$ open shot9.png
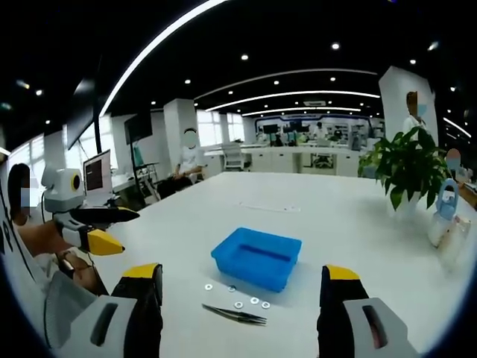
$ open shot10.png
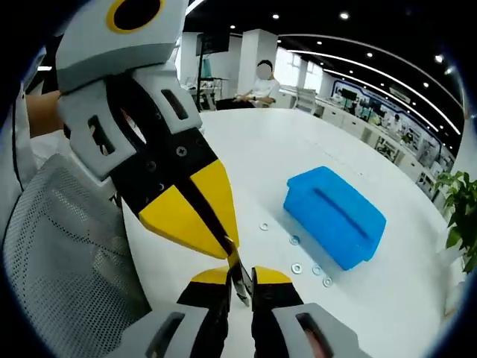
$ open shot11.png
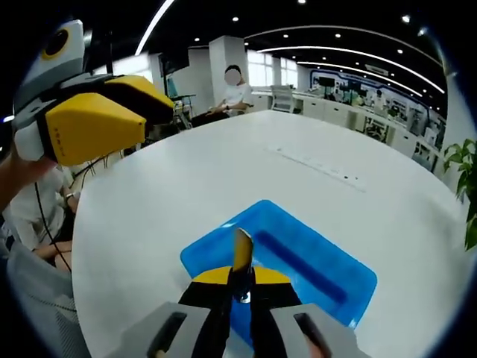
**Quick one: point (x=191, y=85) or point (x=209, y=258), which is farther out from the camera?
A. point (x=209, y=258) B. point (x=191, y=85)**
B

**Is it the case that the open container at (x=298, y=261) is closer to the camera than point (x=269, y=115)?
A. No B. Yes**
B

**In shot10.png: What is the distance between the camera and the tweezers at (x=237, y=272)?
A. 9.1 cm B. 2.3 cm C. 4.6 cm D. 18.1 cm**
A

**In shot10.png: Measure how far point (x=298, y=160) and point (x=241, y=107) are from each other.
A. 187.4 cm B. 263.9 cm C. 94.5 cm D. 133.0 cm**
A

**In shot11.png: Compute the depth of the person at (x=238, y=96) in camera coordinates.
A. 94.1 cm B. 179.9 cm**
B

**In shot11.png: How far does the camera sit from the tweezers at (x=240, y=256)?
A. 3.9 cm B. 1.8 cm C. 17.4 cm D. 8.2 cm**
D

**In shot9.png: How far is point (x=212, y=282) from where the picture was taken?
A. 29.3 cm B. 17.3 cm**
A

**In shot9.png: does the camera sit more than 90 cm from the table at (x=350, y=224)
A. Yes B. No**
B

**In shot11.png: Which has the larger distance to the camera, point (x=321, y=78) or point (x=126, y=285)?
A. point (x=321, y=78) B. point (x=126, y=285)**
A

